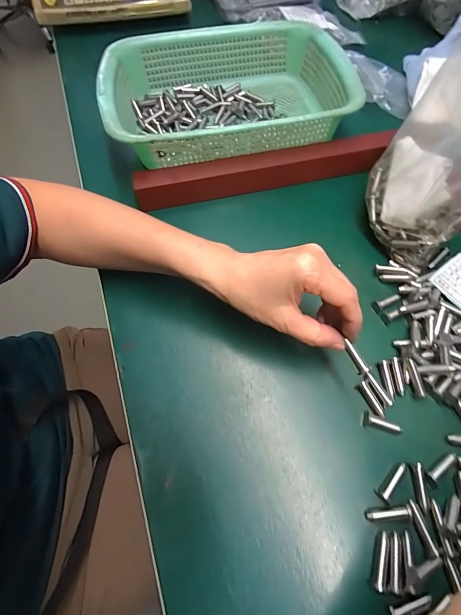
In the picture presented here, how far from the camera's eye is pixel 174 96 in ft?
1.395

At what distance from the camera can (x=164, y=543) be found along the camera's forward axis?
255 millimetres

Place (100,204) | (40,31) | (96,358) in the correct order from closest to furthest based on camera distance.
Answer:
(100,204) < (96,358) < (40,31)

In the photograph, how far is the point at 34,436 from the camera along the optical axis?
1.227 ft

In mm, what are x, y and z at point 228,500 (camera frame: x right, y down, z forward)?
(1, 134, 264)

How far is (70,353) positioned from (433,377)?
0.447 meters

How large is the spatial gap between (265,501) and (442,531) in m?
0.124

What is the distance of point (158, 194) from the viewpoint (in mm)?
348

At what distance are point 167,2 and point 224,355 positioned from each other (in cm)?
61.2

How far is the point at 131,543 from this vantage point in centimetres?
44.4

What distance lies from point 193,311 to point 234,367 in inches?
2.60

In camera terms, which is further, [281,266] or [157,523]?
[157,523]

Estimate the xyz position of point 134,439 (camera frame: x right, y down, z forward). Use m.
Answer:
(-0.073, 0.096, 0.281)

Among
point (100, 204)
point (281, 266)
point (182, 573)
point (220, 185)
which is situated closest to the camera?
point (281, 266)

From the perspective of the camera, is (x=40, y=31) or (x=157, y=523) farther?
(x=40, y=31)

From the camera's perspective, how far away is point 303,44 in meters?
0.403

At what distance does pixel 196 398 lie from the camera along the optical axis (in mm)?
290

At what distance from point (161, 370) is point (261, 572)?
6.11 inches

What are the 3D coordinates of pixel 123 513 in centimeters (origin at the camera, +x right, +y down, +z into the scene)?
(-12.7, 24.2, 46.0)

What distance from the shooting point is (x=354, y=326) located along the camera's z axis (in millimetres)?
230

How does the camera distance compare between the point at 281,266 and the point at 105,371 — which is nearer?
the point at 281,266

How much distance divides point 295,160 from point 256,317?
21.1 cm

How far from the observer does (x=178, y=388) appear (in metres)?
0.294
